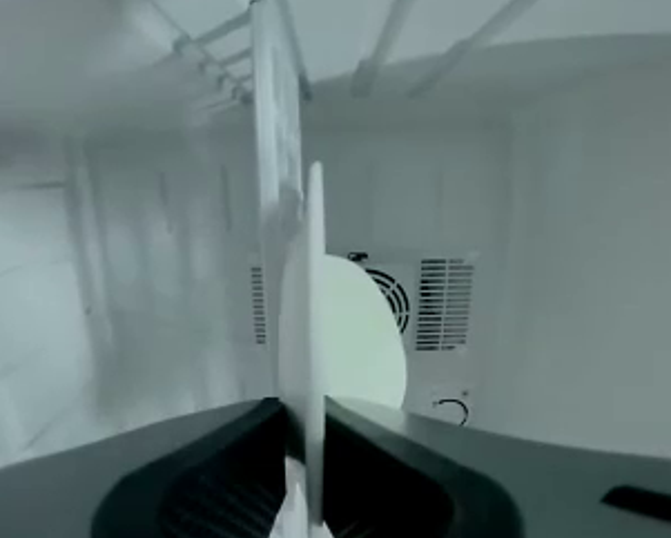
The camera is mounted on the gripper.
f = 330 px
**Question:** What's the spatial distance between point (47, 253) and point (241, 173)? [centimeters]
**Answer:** 18.1 cm

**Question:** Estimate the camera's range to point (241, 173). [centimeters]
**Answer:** 25.6 cm

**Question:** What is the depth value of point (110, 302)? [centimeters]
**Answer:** 28.3 cm

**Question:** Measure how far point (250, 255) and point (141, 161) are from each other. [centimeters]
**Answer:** 12.6 cm

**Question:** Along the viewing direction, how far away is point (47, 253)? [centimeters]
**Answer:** 22.4 cm

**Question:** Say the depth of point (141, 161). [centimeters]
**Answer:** 25.0 cm

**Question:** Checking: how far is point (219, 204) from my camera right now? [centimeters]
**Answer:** 26.2 cm

